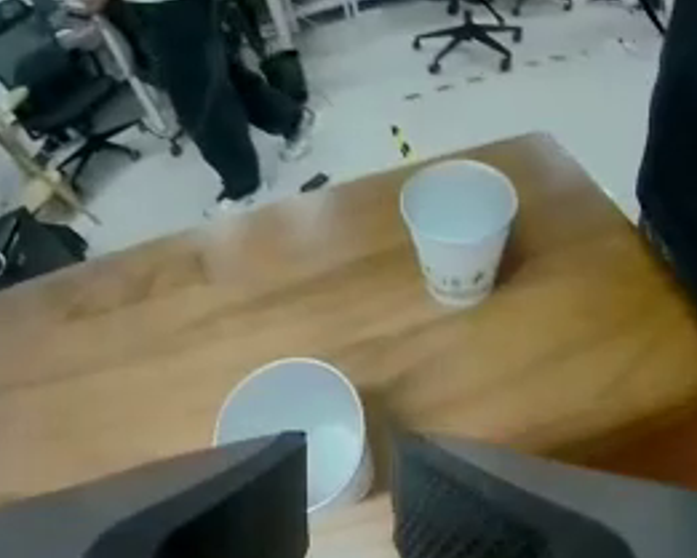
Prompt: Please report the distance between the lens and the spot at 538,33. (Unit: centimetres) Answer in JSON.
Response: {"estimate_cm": 199}

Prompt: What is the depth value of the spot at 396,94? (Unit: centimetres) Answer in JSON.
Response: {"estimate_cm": 188}

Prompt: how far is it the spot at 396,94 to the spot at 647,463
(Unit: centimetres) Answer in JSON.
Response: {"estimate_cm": 198}

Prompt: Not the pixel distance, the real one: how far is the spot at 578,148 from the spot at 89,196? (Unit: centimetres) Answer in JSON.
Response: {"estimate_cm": 245}

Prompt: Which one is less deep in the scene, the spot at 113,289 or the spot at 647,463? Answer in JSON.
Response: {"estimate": "spot at 647,463"}

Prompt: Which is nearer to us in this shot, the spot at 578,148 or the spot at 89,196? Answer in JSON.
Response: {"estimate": "spot at 578,148"}

